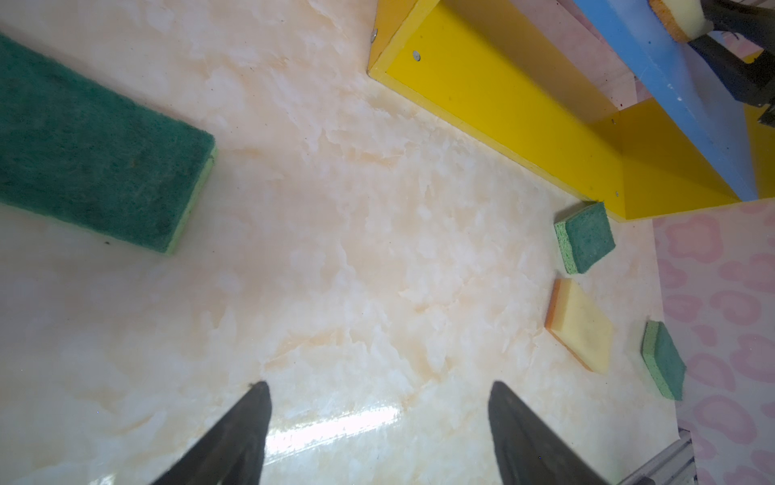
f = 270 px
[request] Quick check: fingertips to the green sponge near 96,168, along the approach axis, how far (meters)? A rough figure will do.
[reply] 0.08
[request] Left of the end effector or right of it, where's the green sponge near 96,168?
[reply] left
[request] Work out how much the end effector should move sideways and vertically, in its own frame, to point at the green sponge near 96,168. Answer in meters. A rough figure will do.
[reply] 0.14 to the left, 0.06 up
